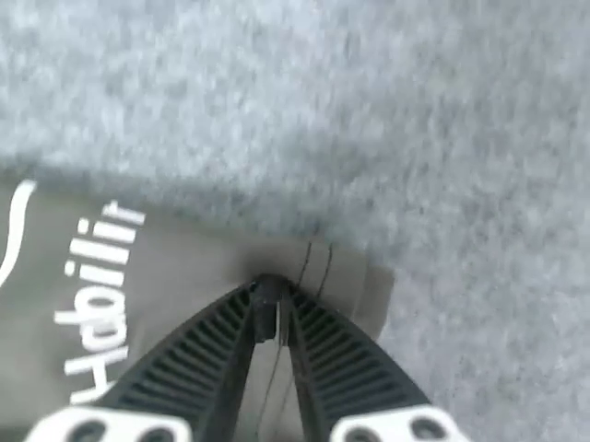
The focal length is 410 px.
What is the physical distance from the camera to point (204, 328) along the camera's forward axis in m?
0.106

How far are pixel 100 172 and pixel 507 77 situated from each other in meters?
0.129

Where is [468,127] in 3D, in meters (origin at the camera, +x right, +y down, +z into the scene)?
(0.051, -0.029, 0.129)

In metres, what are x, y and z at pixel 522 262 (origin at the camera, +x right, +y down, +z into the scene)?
(0.073, 0.014, 0.139)

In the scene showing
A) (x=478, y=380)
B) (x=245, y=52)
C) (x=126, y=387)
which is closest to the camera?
(x=126, y=387)

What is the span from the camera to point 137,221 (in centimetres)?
12.7

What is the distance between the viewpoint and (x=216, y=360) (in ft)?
0.312

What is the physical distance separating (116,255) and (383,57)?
3.97 inches

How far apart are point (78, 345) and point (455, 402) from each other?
0.131m

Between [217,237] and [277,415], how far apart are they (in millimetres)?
66

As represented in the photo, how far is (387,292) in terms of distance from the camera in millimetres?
141

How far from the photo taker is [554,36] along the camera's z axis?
124 millimetres

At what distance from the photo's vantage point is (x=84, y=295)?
5.15 inches

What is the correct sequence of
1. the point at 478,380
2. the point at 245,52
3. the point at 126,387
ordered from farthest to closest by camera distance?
the point at 478,380 > the point at 245,52 > the point at 126,387

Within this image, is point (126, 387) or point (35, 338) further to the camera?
point (35, 338)

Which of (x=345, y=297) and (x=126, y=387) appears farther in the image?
(x=345, y=297)

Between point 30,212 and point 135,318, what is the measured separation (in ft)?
0.146

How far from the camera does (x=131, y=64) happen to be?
0.124m

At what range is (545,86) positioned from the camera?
12.7 cm

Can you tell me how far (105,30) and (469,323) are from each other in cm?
14.9

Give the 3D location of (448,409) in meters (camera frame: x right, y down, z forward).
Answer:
(0.053, 0.068, 0.152)

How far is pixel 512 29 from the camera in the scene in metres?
0.123
